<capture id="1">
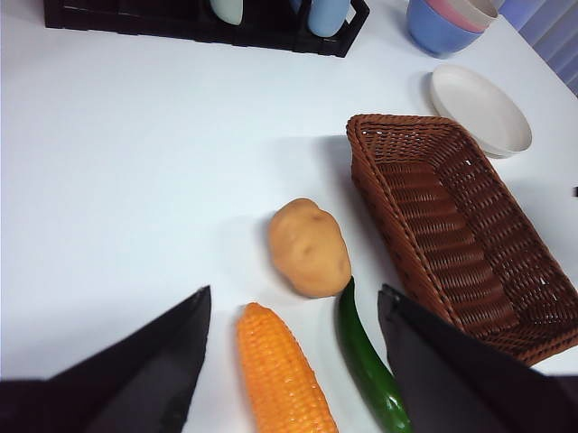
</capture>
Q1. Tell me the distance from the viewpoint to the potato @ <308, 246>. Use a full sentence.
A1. The distance between the lens and the potato @ <308, 246> is 0.338 m.

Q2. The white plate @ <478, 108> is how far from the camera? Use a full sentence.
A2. The white plate @ <478, 108> is at a depth of 0.700 m.

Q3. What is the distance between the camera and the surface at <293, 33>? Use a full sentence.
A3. In camera coordinates, the surface at <293, 33> has a depth of 0.580 m.

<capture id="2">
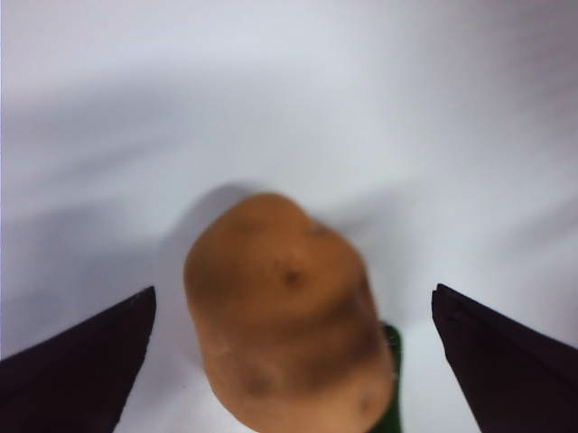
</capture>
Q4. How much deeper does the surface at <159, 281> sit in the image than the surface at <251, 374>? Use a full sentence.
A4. The depth offset of the surface at <159, 281> relative to the surface at <251, 374> is 0.051 m.

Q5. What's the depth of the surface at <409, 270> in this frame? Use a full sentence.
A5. Relative to the camera, the surface at <409, 270> sits at a depth of 0.208 m.

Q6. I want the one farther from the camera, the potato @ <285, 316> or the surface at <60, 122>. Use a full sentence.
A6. Between the potato @ <285, 316> and the surface at <60, 122>, the greater distance from the camera belongs to the surface at <60, 122>.

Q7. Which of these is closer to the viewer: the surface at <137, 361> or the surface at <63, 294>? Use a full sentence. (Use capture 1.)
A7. Between the surface at <137, 361> and the surface at <63, 294>, the one more in the foreground is the surface at <137, 361>.

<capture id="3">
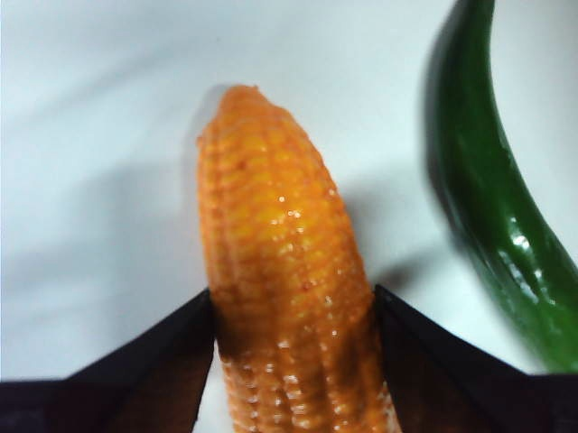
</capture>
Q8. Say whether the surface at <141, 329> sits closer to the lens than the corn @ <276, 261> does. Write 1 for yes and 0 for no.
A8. 0

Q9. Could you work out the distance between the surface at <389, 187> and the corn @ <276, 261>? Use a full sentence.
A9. In the real scene, the surface at <389, 187> and the corn @ <276, 261> are separated by 0.064 m, point to point.

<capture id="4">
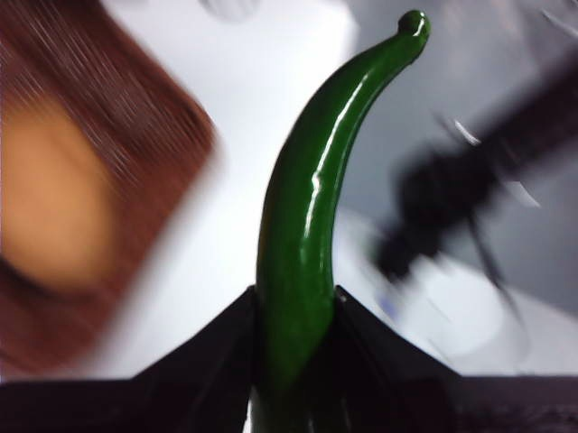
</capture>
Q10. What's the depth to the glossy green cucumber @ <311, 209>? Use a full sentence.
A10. The glossy green cucumber @ <311, 209> sits 0.109 m from the camera.

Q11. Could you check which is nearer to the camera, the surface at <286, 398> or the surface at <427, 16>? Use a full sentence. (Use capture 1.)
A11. Comparing the surface at <286, 398> and the surface at <427, 16>, the smaller distance from the camera belongs to the surface at <286, 398>.

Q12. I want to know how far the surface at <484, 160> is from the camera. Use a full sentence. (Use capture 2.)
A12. Seen from the camera, the surface at <484, 160> lies at a depth of 0.228 m.

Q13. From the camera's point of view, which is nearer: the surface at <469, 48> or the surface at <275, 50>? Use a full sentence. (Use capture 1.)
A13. Of the surface at <469, 48> and the surface at <275, 50>, the camera is closer to the surface at <275, 50>.

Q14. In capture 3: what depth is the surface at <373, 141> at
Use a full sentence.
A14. The picture puts the surface at <373, 141> at a depth of 0.149 m.

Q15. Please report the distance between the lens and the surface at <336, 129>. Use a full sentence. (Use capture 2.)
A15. The distance between the lens and the surface at <336, 129> is 0.212 m.

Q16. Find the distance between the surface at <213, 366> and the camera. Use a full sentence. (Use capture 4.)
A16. From where the picture was taken, the surface at <213, 366> is about 0.084 m away.

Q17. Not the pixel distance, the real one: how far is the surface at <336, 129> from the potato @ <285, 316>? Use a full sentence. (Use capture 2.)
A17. As the crow flies, the surface at <336, 129> to the potato @ <285, 316> is 0.115 m.

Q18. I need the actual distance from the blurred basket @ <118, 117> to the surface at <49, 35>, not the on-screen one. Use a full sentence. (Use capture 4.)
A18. The estimated distance from the surface at <49, 35> to the blurred basket @ <118, 117> is 0.084 m.

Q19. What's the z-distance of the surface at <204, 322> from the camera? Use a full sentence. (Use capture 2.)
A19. The surface at <204, 322> lies at roughly 0.134 m from the camera.

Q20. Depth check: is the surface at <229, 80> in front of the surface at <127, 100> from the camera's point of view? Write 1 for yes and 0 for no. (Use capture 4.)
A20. 0

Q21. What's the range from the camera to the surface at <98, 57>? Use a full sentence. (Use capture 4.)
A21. The picture puts the surface at <98, 57> at a depth of 0.335 m.

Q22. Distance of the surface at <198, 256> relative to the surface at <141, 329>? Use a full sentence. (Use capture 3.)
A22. Measured in 3D, the distance from the surface at <141, 329> to the surface at <198, 256> is 0.032 m.

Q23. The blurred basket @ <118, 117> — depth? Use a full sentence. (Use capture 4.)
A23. The camera is separated from the blurred basket @ <118, 117> by 0.333 m.

